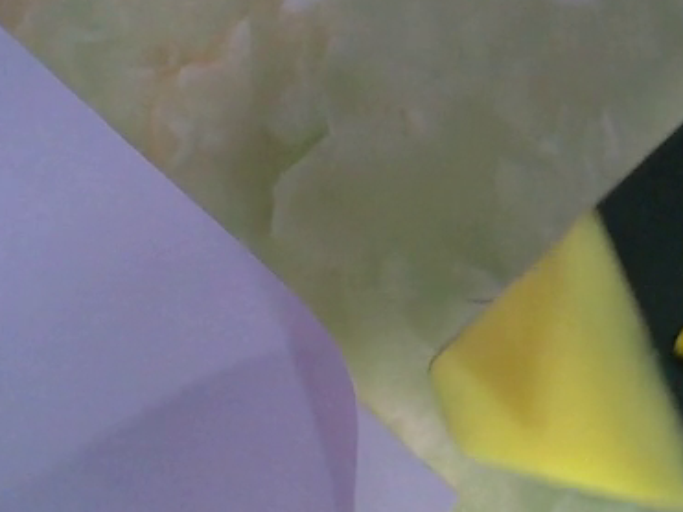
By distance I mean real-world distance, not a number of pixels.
Pixel (236, 26) lies at a distance from pixel (59, 220) of about 0.055 m.
Pixel (225, 146) lies at roughly 0.147 m from the camera.
The depth offset of pixel (324, 216) relative to pixel (536, 384) is 0.063 m.
The front-to-back separation from pixel (59, 220) back to pixel (280, 157) is 0.020 m.
